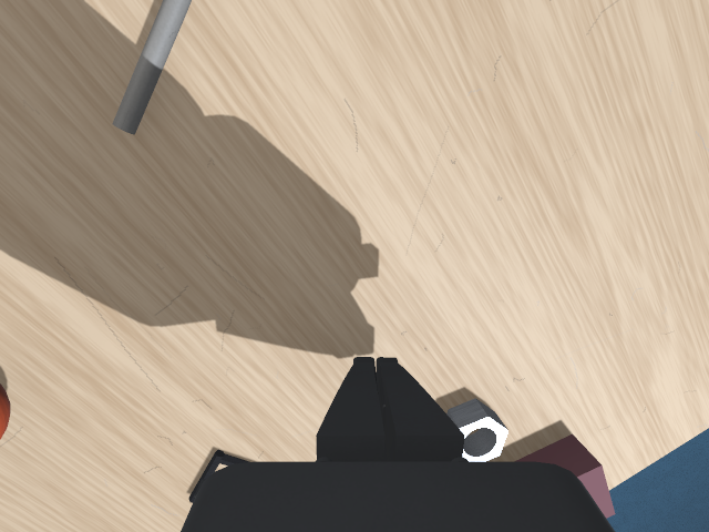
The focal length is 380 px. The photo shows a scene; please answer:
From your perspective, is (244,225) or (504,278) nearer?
(244,225)

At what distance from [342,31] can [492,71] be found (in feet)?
0.187

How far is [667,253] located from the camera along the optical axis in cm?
17.7

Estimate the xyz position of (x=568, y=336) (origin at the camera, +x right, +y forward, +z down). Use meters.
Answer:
(0.105, 0.184, 0.034)

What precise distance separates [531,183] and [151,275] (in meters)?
0.157

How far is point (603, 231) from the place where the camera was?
16.8 centimetres

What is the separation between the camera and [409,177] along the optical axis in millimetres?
148

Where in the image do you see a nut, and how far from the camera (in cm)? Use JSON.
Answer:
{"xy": [482, 438], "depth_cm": 18.9}

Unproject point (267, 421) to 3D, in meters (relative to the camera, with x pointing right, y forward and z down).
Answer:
(-0.040, 0.174, 0.072)

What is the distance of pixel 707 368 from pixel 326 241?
21.9 centimetres

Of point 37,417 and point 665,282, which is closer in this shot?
point 37,417

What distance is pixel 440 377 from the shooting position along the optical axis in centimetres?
18.0

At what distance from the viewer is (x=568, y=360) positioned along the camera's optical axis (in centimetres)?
18.9

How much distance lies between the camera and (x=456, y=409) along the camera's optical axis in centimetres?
18.4

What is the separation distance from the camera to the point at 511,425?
196 millimetres

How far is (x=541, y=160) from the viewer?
0.505 ft

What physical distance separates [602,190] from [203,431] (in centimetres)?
20.5

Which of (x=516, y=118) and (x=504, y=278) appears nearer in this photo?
(x=516, y=118)
